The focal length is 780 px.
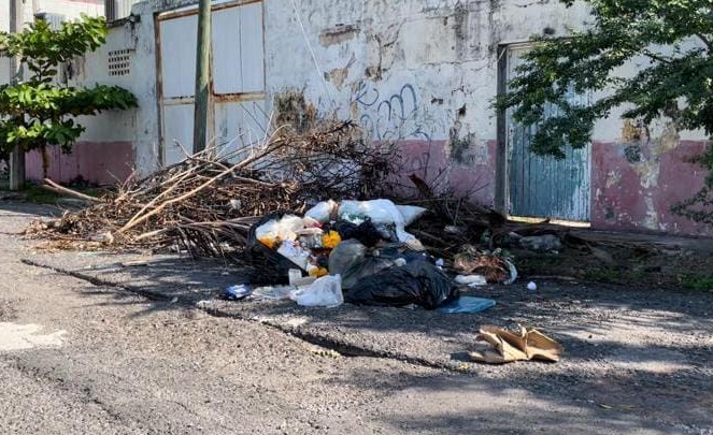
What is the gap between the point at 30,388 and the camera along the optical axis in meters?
4.48

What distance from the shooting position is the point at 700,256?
25.9 ft

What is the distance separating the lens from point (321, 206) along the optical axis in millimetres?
8828

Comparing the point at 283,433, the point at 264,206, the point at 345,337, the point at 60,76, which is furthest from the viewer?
the point at 60,76

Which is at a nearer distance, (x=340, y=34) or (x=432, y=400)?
(x=432, y=400)

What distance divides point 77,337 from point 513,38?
24.0 ft

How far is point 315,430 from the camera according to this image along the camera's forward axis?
3865 millimetres

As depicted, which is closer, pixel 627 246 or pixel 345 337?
pixel 345 337

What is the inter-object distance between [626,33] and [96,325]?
4999 mm

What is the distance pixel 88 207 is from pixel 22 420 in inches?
281

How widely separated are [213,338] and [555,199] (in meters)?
6.28

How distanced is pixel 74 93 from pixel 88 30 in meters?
1.36

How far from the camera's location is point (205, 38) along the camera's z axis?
12.4 metres

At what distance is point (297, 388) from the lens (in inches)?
177

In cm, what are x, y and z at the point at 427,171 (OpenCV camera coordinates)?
(107, -70, 1174)

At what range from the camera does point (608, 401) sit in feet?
13.9

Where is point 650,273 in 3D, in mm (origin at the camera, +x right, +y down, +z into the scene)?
(2828, 538, 7561)

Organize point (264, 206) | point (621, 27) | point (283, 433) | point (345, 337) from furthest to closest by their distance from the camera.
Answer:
point (264, 206)
point (621, 27)
point (345, 337)
point (283, 433)

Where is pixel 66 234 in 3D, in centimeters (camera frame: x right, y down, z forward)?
(-396, 23, 1052)

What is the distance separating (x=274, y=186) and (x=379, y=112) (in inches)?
124

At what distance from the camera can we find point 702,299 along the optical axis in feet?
22.1

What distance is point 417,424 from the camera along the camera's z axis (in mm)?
3905
